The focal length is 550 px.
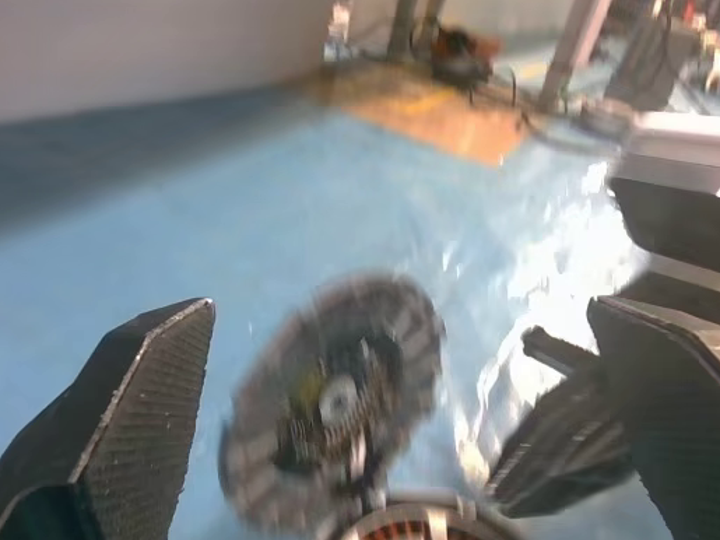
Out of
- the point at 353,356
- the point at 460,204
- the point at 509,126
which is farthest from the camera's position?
the point at 509,126

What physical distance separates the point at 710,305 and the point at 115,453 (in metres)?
0.19

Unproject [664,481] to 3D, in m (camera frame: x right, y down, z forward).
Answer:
(0.044, 0.031, 0.080)

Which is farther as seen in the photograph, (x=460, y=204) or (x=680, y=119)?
(x=460, y=204)

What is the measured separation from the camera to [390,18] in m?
1.03

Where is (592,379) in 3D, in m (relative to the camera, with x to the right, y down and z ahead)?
(0.080, 0.038, 0.193)

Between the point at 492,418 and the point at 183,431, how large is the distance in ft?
0.83

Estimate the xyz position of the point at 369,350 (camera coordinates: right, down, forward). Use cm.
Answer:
(0.3, 2.8, 18.9)

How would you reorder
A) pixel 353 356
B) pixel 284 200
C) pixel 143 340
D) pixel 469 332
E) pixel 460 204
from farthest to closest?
1. pixel 460 204
2. pixel 284 200
3. pixel 469 332
4. pixel 353 356
5. pixel 143 340

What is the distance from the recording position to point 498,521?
20.9 centimetres

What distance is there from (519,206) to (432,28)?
23.27 inches

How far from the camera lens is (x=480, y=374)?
345 millimetres

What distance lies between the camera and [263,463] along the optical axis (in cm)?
16.9

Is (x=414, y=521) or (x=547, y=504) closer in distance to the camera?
(x=547, y=504)

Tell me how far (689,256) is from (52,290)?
33.9 centimetres

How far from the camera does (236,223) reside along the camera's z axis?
17.90 inches

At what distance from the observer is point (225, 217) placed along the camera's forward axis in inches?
18.04

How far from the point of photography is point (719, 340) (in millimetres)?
74

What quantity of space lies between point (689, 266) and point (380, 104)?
28.45 inches

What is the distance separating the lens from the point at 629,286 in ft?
0.69

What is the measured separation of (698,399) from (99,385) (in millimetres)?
76

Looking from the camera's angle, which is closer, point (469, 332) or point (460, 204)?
point (469, 332)

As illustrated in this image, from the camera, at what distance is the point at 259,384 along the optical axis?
15.7cm
